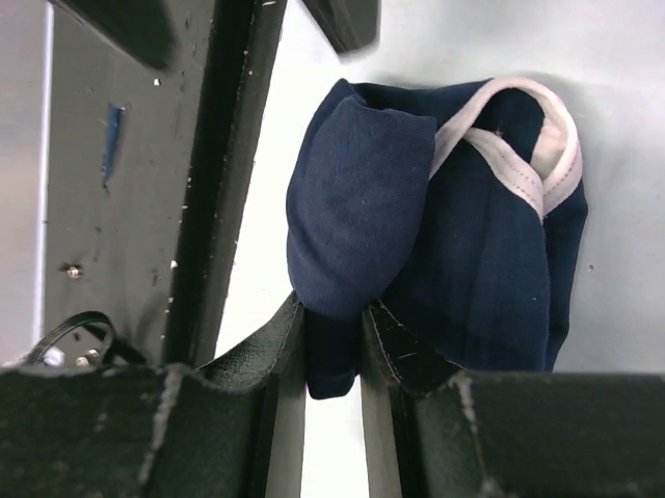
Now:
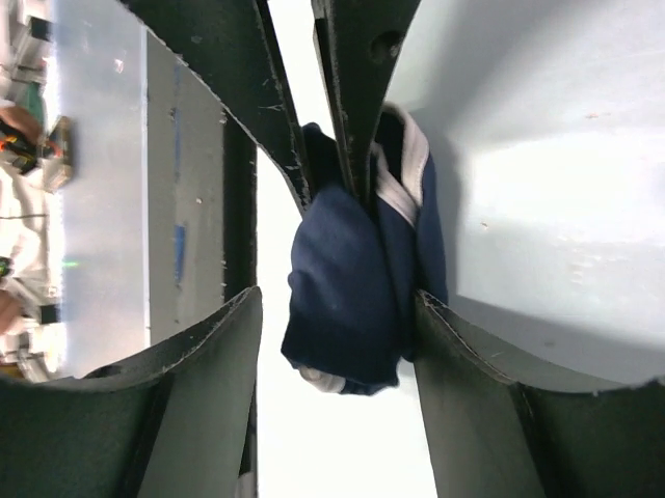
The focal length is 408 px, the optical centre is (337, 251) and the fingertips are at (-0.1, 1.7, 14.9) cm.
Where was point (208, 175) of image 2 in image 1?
[178, 52]
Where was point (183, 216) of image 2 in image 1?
[124, 95]
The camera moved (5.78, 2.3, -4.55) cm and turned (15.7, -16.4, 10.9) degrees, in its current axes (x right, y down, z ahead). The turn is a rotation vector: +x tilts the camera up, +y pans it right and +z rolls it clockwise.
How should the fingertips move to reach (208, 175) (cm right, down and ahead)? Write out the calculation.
Match in image 1: (178, 52)
Lens distortion: small
Without the rotation = (178, 52) rotated by (-15.7, 16.4, -10.9) degrees = (290, 203)
Disparity in x = 290 − 208 = 82 px
Pixels from centre = 290 − 337 = -47 px
Depth = (focal length × move right − pixels from centre × move ahead) ÷ disparity = (408 × 5.78 − (-47) × (-4.55)) ÷ 82 = (2358.24 − 213.85) ÷ 82 = 2144.39 ÷ 82 = 26.2 cm
Right of the camera = (x − centre x) × depth ÷ focal length = (208 − 337) × 26.2 ÷ 408 = -8.3 cm
Down from the camera = (y − centre y) × depth ÷ focal length = (175 − 251) × 26.2 ÷ 408 = -4.9 cm
From the fingertips = (right, down, depth) − fingertips = (-8.3, -4.9, 26.2) − (-0.1, 1.7, 14.9) = (-8.2, -6.6, 11.3) cm
Is that point where the fingertips would close? no
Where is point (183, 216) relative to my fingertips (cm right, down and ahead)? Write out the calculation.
Match in image 1: (124, 95)
Lens distortion: small
Without the rotation = (124, 95) rotated by (-15.7, 16.4, -10.9) degrees = (251, 249)
Disparity in x = 251 − 183 = 68 px
Pixels from centre = 251 − 337 = -86 px
Depth = (focal length × move right − pixels from centre × move ahead) ÷ disparity = (408 × 5.78 − (-86) × (-4.55)) ÷ 68 = (2358.24 − 391.3) ÷ 68 = 1966.94 ÷ 68 = 28.9 cm
Right of the camera = (x − centre x) × depth ÷ focal length = (183 − 337) × 28.9 ÷ 408 = -10.9 cm
Down from the camera = (y − centre y) × depth ÷ focal length = (216 − 251) × 28.9 ÷ 408 = -2.5 cm
From the fingertips = (right, down, depth) − fingertips = (-10.9, -2.5, 28.9) − (-0.1, 1.7, 14.9) = (-10.8, -4.2, 14.0) cm
Is that point where the fingertips would close? no
